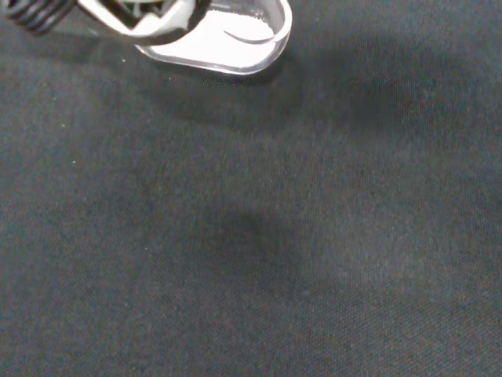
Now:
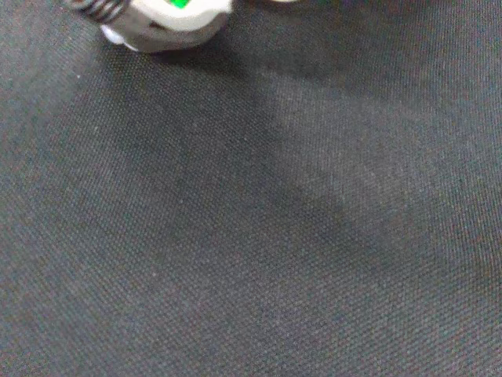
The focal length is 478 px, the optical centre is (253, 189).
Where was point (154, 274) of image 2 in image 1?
[124, 306]
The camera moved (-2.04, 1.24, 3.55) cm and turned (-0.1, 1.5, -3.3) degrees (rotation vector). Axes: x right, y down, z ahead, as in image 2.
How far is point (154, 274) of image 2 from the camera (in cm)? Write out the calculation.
Same point in image 1: (124, 306)
Lens distortion: small
With the camera's turn undone = (124, 306) rotated by (0.1, -1.5, 3.3) degrees = (104, 298)
Shift in x = 104 - 154 = -50 px
Pixels from centre = 104 - 253 = -149 px
Depth = (focal length * move right - pixels from centre * move ahead) / shift = (478 * (-2.04) - (-149) * 3.55) / (-50) = (-975.12 - (-528.95)) / (-50) = -446.17 / (-50) = 8.9 cm
